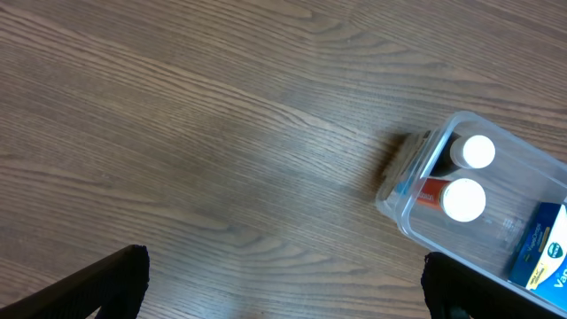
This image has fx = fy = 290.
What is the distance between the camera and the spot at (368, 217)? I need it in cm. 36.3
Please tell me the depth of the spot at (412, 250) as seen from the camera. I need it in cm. 36.7
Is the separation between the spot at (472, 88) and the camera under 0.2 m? No.
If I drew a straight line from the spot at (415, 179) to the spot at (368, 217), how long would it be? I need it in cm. 12.7
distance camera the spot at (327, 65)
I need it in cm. 35.8
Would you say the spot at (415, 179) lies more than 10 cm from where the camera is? Yes.
